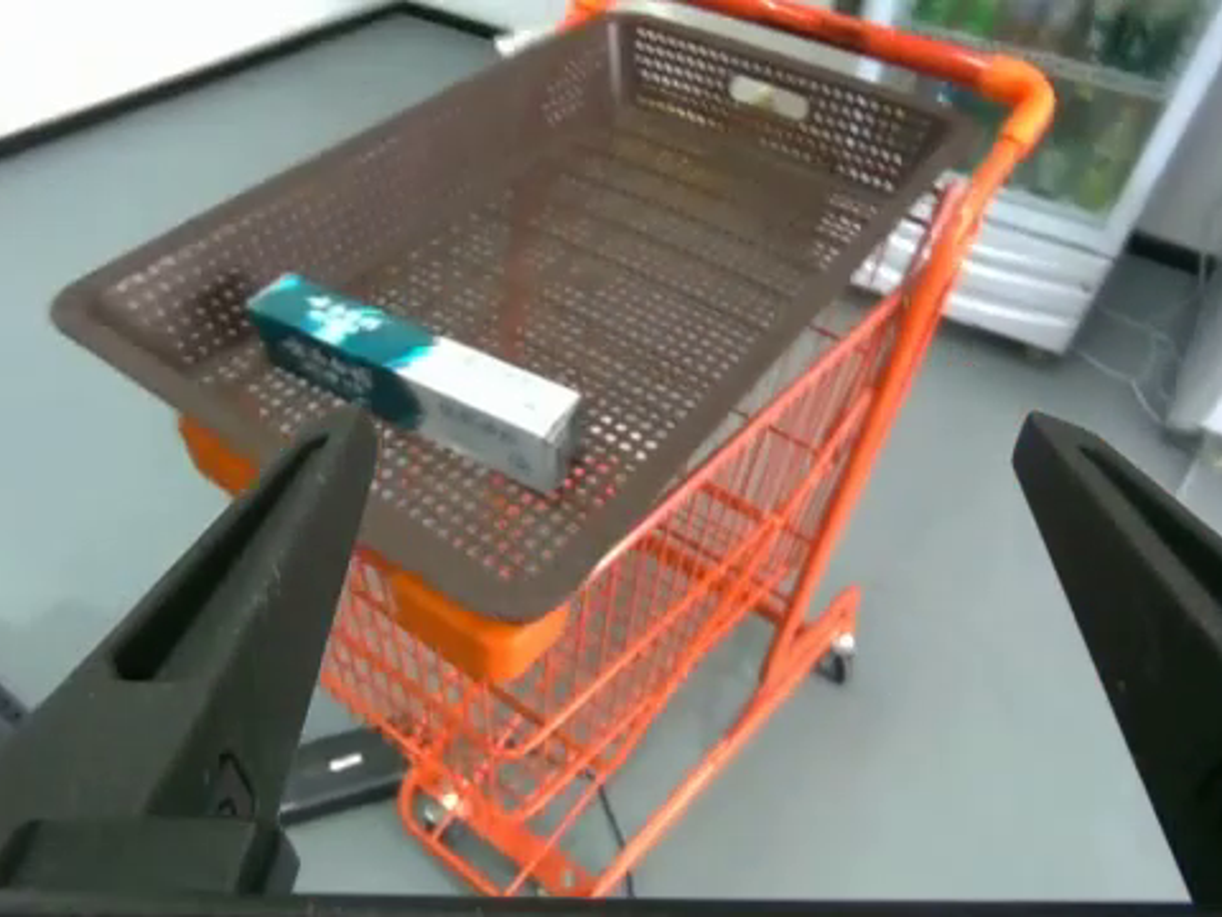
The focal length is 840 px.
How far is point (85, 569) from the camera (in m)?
1.54
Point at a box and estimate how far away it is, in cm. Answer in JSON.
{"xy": [434, 385], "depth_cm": 46.3}
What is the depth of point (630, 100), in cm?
78.8
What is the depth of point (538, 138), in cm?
72.1
